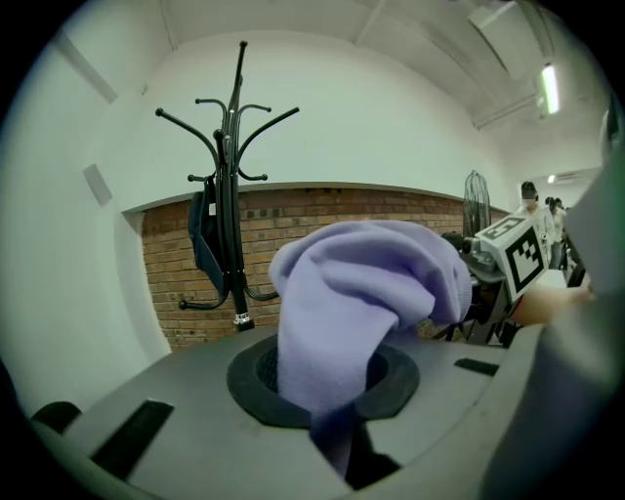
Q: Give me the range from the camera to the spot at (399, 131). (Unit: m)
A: 0.684 meters
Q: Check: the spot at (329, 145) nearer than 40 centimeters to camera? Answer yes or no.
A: no
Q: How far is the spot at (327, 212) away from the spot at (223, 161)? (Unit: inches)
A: 23.2 inches
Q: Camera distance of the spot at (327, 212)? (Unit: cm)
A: 78.6 centimeters
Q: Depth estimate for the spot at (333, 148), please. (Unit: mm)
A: 618 millimeters
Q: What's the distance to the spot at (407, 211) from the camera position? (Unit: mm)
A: 903 millimeters
